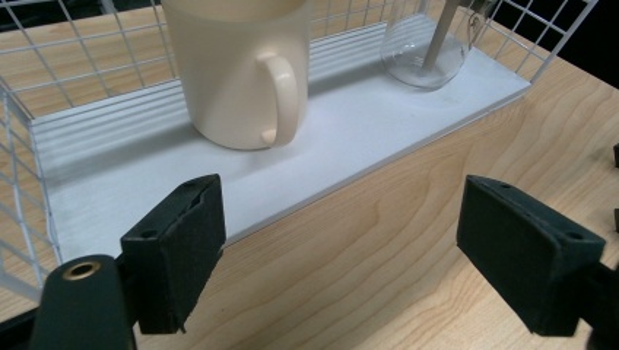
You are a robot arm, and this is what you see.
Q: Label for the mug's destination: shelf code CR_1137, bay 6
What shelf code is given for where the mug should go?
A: CR_1137
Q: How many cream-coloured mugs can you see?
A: Just one
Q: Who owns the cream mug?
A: Can't tell from the photo
Q: How much farther off is the point at (95,50) than the point at (228,288), in mm? Roughly is fine. Just the number.
A: 117
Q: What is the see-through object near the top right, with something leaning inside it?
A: A clear glass vessel
